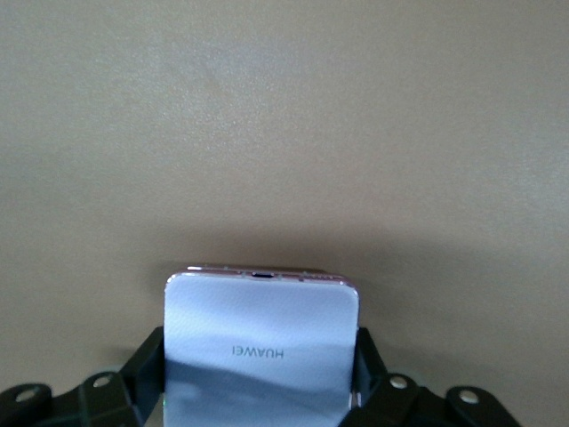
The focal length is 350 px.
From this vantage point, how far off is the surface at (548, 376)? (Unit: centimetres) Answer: The depth is 15.4 centimetres.
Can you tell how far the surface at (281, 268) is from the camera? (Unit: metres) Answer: 0.147 metres from the camera.
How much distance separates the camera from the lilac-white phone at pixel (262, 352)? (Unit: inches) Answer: Maybe 5.1 inches.
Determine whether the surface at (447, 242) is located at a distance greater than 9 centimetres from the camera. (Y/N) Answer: Y.
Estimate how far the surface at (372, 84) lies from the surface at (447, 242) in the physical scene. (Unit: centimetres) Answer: 7.4 centimetres or so.
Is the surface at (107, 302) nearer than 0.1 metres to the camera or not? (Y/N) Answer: N.
